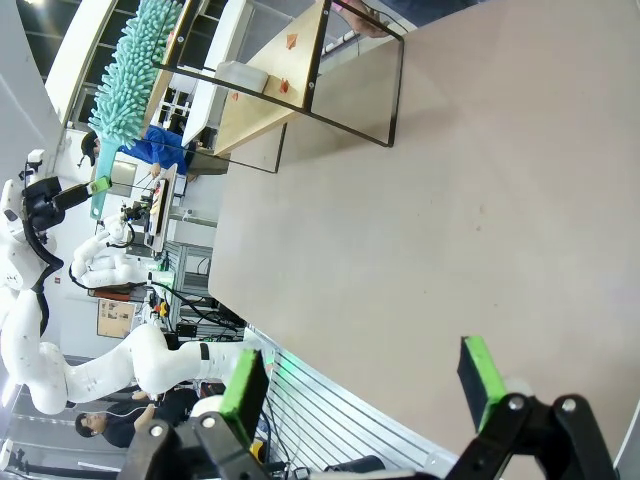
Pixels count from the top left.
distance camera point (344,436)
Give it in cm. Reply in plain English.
The camera is 70 centimetres from point (344,436).

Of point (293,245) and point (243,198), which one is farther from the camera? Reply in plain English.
It's point (243,198).

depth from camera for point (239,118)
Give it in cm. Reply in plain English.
62 centimetres, roughly.

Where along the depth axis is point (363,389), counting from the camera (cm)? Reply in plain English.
Roughly 50 centimetres from the viewpoint.

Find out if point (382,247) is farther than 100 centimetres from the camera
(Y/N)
N

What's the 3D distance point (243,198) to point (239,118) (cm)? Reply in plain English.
Looks like 40 centimetres.

